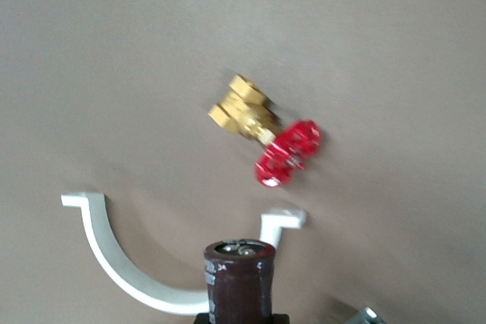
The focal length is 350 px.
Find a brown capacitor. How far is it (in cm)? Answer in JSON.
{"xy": [239, 264], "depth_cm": 13.3}
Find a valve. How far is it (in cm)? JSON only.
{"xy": [241, 113], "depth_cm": 23.4}
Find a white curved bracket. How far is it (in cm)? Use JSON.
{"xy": [161, 296], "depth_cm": 29.7}
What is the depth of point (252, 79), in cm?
25.0
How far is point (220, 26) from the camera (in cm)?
24.7
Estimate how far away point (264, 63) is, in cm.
24.5
